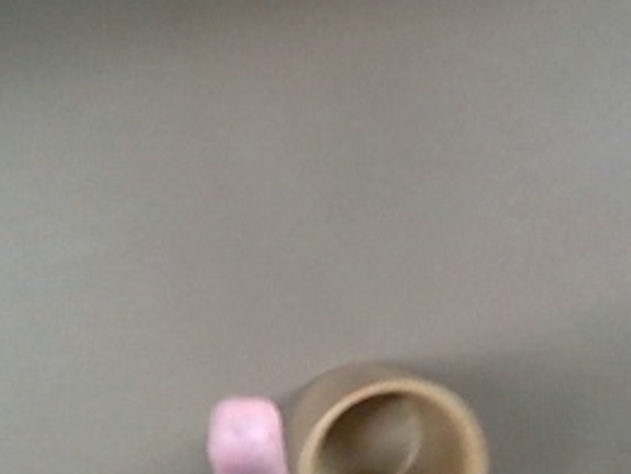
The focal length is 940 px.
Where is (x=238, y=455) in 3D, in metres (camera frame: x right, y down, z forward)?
(-0.009, 0.024, 0.105)

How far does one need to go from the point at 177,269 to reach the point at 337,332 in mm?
98

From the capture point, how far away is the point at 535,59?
1.823 ft

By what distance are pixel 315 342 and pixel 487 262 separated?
111mm

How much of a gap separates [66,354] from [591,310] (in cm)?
30.4

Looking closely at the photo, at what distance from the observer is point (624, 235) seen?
21.79 inches

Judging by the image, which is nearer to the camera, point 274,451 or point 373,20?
point 274,451

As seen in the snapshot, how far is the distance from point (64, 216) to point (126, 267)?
0.046 metres

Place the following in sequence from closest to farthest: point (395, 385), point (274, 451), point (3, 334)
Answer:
point (274, 451) → point (395, 385) → point (3, 334)

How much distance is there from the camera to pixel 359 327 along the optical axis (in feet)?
1.776

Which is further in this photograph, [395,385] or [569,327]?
[569,327]

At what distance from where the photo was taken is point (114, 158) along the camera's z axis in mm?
538

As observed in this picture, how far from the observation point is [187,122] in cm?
54.1

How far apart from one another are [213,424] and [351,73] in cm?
45.8

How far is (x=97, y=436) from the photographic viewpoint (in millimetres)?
530

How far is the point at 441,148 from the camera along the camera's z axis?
0.549 metres

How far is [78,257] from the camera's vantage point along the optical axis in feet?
1.751

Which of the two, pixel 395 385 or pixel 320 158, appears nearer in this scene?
pixel 395 385

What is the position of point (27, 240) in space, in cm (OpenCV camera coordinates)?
(-16.2, 0.2, 53.3)

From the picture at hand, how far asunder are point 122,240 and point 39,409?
0.104 meters

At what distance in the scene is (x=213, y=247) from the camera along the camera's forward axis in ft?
1.767

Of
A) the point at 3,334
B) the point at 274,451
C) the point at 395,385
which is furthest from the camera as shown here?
the point at 3,334

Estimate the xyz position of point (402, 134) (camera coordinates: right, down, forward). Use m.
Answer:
(0.051, -0.061, 0.548)
